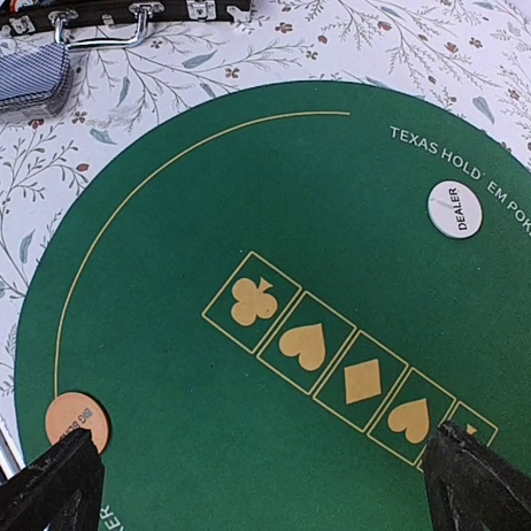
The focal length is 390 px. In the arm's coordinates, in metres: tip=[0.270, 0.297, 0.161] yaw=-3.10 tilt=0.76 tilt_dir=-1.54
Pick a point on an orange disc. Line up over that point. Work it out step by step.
Orange disc: pixel (74, 410)
Spot straight below the gripper: (262, 408)
Offset right in the image ≈ -0.127 m
Offset up in the image ≈ -0.008 m
Image right, in the arm's axes = (cos(yaw), sin(yaw)) = (cos(-3.10), sin(-3.10)) = (-0.999, -0.042)
Image up, in the arm's axes = (-sin(yaw), cos(yaw)) = (0.042, -0.999)
Move = offset right × image right + offset up × image up = -0.127 × (-0.999, -0.042) + (-0.008) × (0.042, -0.999) = (0.127, 0.013) m
New position = tip + move = (0.270, 0.297) + (0.127, 0.013) = (0.397, 0.310) m
Distance to move = √(0.127² + 0.013²) = 0.128 m
Lined up before moving (within 0.02 m)? 0.128 ≥ 0.02, so no
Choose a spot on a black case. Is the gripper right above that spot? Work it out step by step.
Black case: pixel (172, 7)
Spot straight below the gripper: (262, 408)
Offset right in the image ≈ -0.078 m
Offset up in the image ≈ 0.347 m
Image right, in the arm's axes = (cos(yaw), sin(yaw)) = (cos(-3.10), sin(-3.10)) = (-0.999, -0.042)
Image up, in the arm's axes = (-sin(yaw), cos(yaw)) = (0.042, -0.999)
Move = offset right × image right + offset up × image up = -0.078 × (-0.999, -0.042) + 0.347 × (0.042, -0.999) = (0.092, -0.343) m
New position = tip + move = (0.270, 0.297) + (0.092, -0.343) = (0.362, -0.046) m
Distance to move = √(0.092² + (-0.343)²) = 0.355 m
Lined up (within 0.02 m)? 0.355 ≥ 0.02, so no
